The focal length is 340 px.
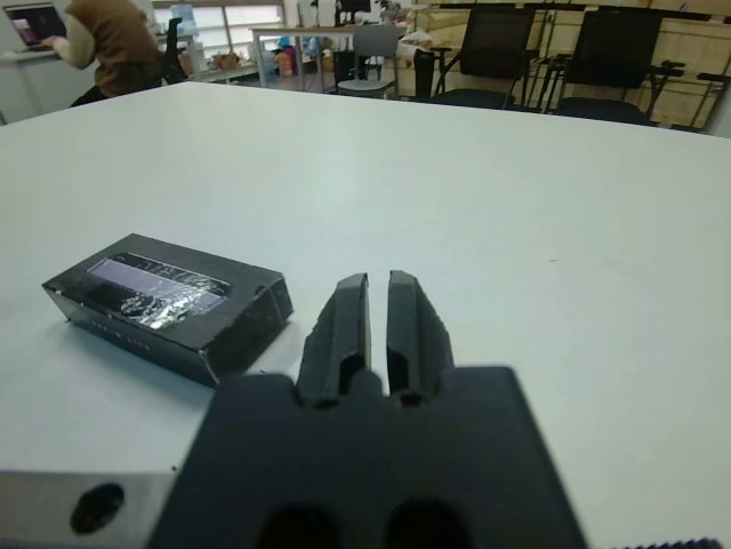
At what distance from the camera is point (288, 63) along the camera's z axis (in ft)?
13.937

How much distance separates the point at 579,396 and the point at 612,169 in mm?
317

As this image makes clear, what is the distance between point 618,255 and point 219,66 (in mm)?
4594

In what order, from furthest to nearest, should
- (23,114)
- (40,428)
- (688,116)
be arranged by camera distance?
(23,114), (688,116), (40,428)

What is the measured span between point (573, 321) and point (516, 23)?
2.683 m

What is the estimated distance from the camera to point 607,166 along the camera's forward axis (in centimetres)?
36.3

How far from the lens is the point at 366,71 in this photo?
2850mm

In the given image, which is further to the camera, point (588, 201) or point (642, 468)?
point (588, 201)

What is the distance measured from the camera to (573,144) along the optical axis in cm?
41.8

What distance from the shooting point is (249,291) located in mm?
157

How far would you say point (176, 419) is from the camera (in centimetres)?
13.5

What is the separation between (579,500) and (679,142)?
521mm

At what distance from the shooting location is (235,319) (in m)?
0.146

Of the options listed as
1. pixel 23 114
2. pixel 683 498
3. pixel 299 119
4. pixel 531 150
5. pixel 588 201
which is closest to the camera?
pixel 683 498

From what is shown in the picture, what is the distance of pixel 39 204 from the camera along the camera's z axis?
29.9 centimetres

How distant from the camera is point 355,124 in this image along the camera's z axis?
0.504 m

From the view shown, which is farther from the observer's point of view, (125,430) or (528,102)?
(528,102)

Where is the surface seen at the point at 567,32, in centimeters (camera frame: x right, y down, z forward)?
(117.2, -160.8, 205.4)

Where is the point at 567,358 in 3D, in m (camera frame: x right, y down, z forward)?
(0.089, 0.030, 0.158)

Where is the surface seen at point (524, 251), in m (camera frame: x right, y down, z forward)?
(0.102, -0.029, 0.233)

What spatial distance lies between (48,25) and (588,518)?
3.872m

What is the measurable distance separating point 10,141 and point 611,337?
766 mm
